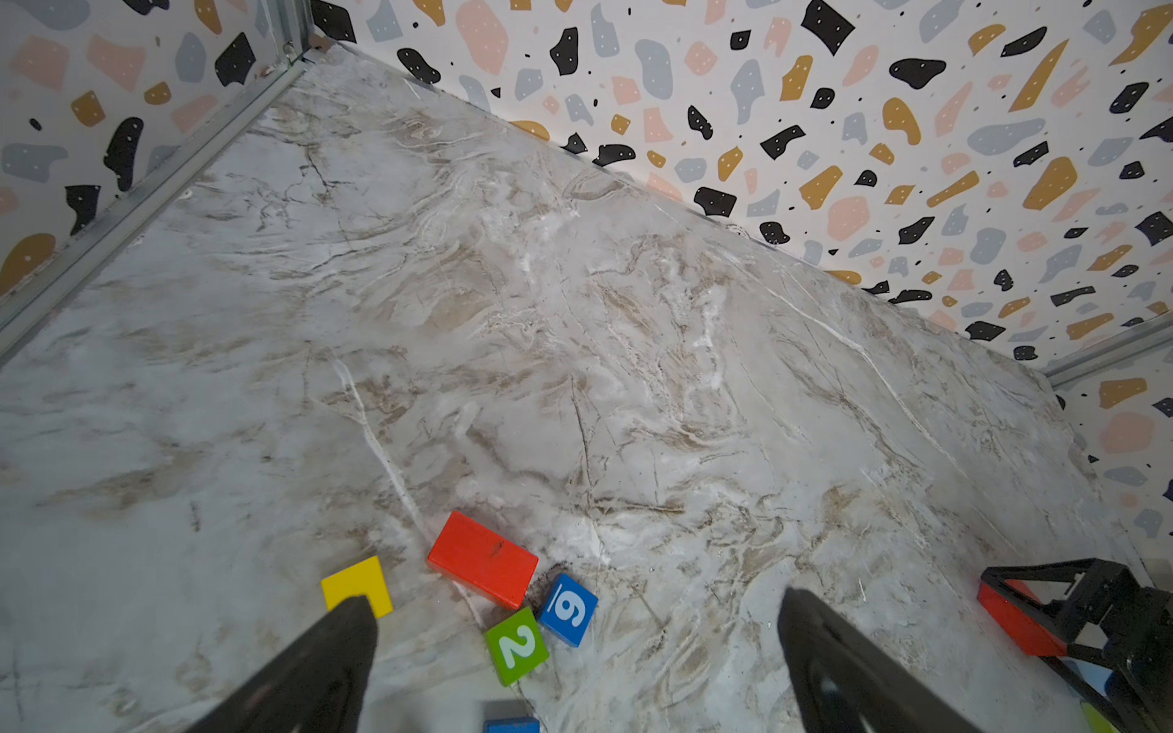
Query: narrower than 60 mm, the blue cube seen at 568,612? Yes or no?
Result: yes
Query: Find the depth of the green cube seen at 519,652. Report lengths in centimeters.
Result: 25 cm
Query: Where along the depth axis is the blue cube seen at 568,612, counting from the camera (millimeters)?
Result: 264 mm
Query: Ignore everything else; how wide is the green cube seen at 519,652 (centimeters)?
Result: 3 cm
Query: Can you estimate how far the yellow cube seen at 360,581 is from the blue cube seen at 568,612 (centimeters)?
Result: 12 cm
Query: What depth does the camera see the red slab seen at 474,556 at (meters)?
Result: 0.25 m
